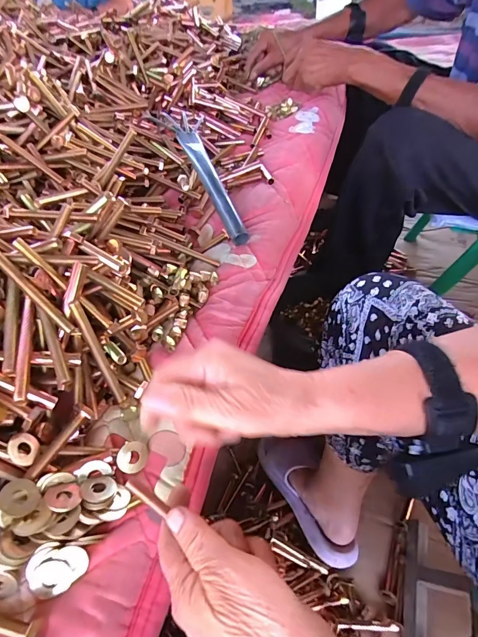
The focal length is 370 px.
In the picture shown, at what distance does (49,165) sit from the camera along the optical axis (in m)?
0.458

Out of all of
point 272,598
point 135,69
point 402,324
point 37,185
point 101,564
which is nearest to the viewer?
point 272,598

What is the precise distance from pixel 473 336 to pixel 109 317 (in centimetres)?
30.5

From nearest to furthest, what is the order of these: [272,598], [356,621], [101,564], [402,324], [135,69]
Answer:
1. [272,598]
2. [101,564]
3. [402,324]
4. [356,621]
5. [135,69]

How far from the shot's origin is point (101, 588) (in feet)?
0.763

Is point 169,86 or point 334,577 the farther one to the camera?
point 169,86

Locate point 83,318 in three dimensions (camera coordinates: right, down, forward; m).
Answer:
(-0.126, 0.000, 0.291)

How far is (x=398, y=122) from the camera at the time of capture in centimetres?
61.9

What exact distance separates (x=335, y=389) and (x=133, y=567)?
0.184m

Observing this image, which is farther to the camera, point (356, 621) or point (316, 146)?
point (316, 146)

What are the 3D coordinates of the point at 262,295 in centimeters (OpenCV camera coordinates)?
(2.5, -2.5, 42.2)

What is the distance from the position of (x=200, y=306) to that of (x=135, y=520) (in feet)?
0.732

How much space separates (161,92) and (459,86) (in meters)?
0.509

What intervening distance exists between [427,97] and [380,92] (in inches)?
3.08

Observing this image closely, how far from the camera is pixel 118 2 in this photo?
1446 mm

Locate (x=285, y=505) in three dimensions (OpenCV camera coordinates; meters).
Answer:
(0.079, 0.327, 0.638)

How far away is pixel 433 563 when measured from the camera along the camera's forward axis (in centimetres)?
59.1

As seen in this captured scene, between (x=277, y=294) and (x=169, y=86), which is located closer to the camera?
(x=277, y=294)

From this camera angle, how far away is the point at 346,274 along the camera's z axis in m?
0.849

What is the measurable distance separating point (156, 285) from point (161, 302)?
2.6 centimetres

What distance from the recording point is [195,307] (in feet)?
1.361

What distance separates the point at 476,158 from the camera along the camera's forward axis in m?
0.654

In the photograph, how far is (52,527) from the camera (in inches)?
9.16
